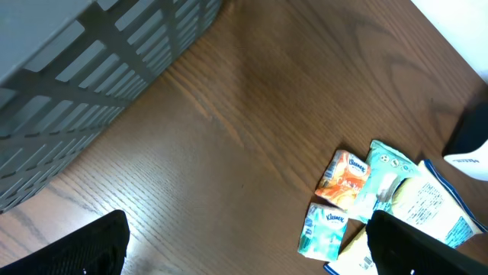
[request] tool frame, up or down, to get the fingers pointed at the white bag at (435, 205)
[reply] down
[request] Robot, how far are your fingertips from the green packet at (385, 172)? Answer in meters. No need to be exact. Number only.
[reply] 0.33
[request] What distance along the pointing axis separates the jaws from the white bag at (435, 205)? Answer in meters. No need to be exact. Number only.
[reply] 0.20
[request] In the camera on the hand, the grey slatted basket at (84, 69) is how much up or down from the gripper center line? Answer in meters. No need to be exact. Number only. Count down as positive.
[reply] -0.05
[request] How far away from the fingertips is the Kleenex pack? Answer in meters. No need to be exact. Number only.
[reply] 0.28
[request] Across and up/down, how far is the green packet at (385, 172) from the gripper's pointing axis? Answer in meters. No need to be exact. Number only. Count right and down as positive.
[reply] 0.20, 0.13
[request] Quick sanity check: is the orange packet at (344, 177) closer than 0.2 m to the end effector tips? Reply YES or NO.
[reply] NO
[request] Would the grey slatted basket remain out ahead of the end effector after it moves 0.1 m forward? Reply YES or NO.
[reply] NO
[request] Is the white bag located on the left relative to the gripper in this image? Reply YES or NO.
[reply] NO
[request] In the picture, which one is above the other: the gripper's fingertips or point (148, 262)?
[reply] the gripper's fingertips
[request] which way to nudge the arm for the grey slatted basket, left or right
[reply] left
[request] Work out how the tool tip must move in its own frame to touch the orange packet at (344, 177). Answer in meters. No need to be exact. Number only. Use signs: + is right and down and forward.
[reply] 0.14, 0.13, 0.21
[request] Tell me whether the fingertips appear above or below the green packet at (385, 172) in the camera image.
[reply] below
